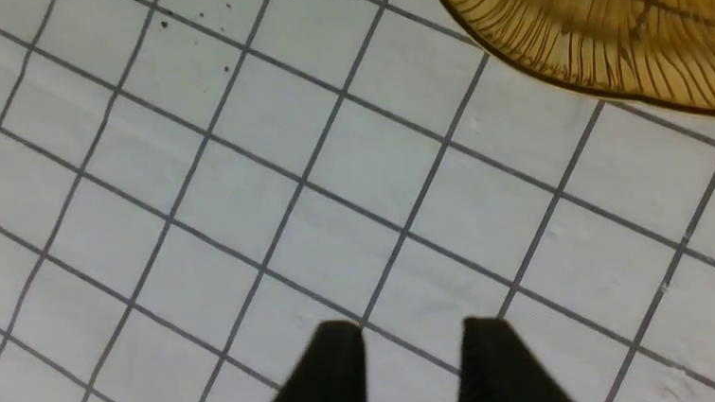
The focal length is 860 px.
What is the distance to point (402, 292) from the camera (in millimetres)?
344

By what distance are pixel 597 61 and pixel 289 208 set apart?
0.449 ft

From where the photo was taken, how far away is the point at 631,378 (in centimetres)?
31.9

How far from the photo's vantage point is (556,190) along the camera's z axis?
12.92 inches

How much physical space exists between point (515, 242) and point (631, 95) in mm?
76

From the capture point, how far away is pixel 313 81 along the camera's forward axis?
14.02 inches

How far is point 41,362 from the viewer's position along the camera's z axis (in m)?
0.389

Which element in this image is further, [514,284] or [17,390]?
[17,390]

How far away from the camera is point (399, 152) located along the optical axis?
345 millimetres

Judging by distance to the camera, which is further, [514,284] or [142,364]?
[142,364]

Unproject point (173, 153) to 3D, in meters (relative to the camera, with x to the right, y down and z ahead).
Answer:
(-0.079, -0.021, 0.373)

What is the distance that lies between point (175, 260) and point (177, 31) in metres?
0.099

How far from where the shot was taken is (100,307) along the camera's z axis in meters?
0.381

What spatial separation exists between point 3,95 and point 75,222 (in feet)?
0.231

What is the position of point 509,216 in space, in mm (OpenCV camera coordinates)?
(59, 6, 333)

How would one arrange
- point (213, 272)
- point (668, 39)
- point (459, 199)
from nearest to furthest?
point (668, 39), point (459, 199), point (213, 272)

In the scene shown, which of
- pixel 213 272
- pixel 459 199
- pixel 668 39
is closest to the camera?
pixel 668 39

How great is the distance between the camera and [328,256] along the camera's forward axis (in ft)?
1.158

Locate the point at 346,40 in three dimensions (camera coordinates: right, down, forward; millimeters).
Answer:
(-5, -67, 352)

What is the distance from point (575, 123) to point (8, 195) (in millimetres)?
253

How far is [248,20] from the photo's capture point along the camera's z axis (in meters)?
0.364

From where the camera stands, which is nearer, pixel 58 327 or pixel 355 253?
pixel 355 253

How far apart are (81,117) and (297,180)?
0.349 ft
